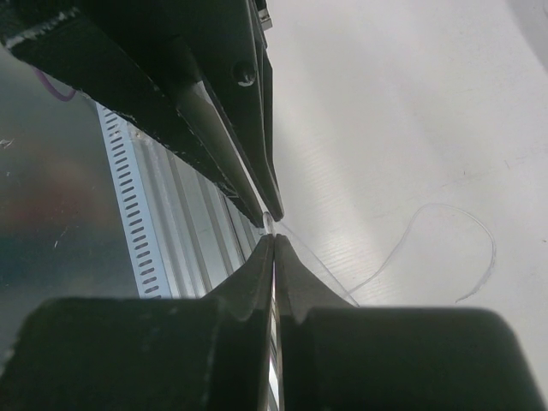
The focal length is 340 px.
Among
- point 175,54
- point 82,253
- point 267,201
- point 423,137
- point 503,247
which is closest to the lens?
point 175,54

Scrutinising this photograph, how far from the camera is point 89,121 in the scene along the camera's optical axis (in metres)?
0.47

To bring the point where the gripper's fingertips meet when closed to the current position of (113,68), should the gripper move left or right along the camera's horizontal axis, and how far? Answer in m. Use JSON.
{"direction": "left", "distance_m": 0.045}

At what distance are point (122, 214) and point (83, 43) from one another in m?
0.37

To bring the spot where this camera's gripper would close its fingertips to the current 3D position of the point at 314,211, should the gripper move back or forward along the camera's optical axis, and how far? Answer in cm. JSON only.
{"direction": "forward", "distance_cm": 22.7}

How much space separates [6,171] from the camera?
46.8cm

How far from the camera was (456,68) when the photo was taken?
0.39 meters

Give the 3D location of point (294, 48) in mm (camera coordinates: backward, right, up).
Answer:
(-437, 26, 212)

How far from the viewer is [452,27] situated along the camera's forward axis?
404mm

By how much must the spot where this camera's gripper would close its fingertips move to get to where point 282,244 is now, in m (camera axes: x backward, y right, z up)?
(0.013, 0.005, 0.004)

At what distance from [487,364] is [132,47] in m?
0.10

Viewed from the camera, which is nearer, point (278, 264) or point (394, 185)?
point (278, 264)

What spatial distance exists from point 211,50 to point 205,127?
0.03 meters

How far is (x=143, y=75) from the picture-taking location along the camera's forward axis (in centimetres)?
10.0

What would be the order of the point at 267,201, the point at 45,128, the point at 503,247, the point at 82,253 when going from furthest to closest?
the point at 45,128, the point at 82,253, the point at 503,247, the point at 267,201

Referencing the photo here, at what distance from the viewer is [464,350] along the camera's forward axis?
3.1 cm

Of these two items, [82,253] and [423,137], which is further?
[82,253]

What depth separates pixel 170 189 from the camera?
41.7 cm

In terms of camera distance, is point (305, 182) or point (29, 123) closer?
point (305, 182)

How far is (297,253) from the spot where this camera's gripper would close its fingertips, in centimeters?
22.2

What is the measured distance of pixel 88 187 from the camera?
438 millimetres

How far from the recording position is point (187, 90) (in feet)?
0.37

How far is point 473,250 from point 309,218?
0.17 m

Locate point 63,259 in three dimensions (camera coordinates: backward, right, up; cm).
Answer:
(-41.8, -26.7, -6.3)

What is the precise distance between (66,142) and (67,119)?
0.122 ft

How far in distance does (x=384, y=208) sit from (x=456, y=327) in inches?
13.63

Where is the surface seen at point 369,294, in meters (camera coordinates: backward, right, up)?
(-0.345, 0.098, -0.088)
